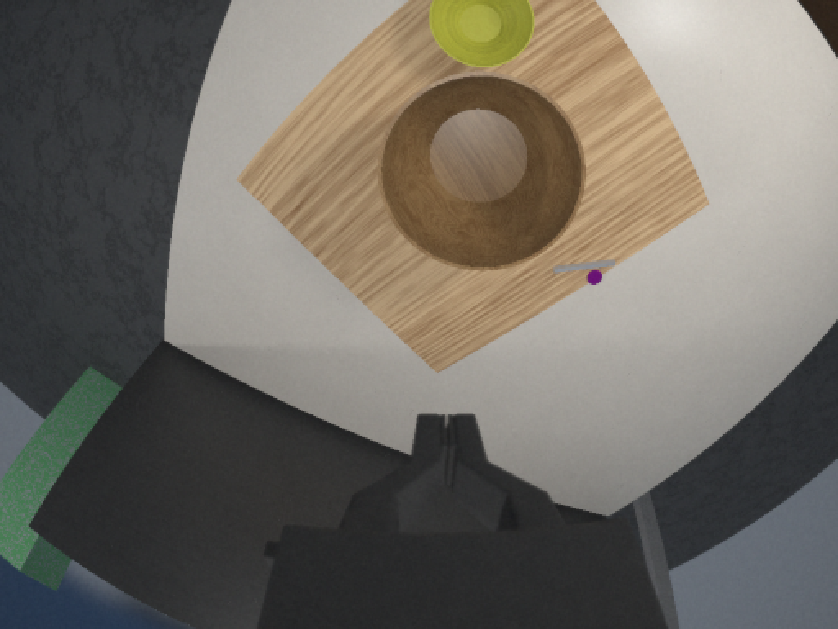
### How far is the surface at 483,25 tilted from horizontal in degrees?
0

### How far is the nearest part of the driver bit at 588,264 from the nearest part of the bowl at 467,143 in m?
0.087

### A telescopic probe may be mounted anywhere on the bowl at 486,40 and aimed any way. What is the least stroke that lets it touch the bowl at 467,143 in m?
0.019

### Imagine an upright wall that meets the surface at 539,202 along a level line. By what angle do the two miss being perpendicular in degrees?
64

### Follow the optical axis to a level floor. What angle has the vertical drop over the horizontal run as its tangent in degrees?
55

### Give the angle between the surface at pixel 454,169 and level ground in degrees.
0

